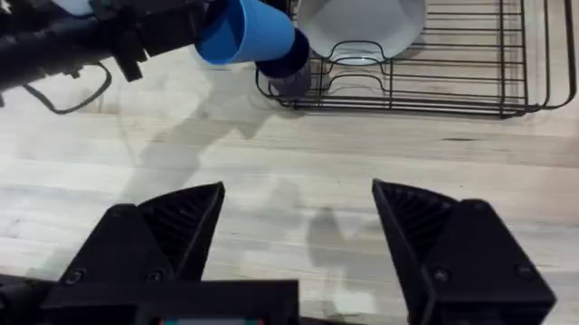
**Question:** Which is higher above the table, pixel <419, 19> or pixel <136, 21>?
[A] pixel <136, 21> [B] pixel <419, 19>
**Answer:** A

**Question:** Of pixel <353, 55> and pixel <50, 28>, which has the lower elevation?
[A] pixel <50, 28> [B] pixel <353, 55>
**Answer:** B

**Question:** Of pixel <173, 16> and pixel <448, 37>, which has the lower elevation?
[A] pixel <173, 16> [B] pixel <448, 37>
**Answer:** B

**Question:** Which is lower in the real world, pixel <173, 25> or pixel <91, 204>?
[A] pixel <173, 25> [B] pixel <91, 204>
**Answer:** B

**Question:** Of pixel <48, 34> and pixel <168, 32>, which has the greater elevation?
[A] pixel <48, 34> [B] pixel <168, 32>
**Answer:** A

